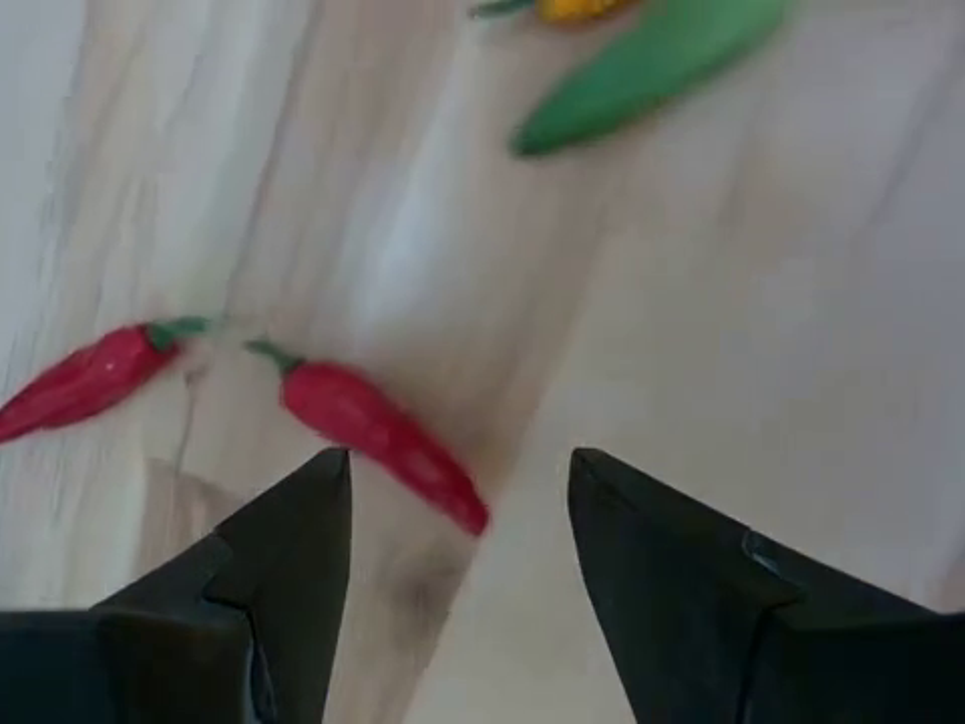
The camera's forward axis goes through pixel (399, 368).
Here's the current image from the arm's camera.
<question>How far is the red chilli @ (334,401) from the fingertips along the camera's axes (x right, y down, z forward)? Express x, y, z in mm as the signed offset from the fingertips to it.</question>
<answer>(-24, -12, 33)</answer>
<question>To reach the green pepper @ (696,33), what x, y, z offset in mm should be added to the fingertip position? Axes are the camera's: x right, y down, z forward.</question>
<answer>(43, -80, 7)</answer>
